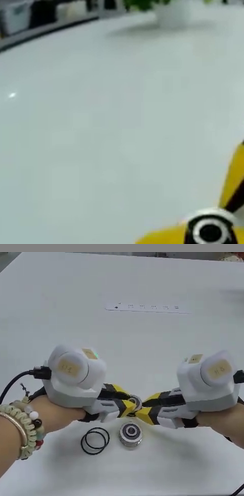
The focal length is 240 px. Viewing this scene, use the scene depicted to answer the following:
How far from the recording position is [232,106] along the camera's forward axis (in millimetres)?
258

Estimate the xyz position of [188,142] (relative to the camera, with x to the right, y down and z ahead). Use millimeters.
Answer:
(62, 20, 218)

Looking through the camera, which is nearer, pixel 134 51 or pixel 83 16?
pixel 134 51

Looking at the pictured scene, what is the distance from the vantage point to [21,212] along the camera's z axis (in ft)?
0.590

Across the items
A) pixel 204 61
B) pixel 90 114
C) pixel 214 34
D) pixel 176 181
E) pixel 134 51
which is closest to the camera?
pixel 176 181

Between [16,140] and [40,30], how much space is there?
203.0cm

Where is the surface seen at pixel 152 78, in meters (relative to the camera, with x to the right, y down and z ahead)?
(0.047, -0.069, 0.370)

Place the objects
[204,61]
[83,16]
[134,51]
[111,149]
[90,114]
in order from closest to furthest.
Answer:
1. [111,149]
2. [90,114]
3. [204,61]
4. [134,51]
5. [83,16]

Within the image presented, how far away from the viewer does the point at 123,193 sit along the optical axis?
0.180 m

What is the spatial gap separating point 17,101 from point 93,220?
294mm

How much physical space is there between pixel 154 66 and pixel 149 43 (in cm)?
17.9

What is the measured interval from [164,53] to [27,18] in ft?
6.699

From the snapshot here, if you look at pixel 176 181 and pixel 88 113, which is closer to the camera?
pixel 176 181

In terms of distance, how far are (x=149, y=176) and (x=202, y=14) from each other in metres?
1.094

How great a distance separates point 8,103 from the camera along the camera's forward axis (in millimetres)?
383

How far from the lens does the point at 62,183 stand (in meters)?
0.202

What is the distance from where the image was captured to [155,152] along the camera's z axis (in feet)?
0.703

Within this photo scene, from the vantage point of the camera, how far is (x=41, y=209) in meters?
0.180

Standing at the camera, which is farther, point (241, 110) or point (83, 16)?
point (83, 16)

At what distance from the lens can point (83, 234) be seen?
15.4 centimetres

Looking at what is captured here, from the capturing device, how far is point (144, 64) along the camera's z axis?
0.431 meters

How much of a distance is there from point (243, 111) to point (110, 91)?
0.622 feet

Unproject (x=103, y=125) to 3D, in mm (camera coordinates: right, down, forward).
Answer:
(-21, 4, 270)
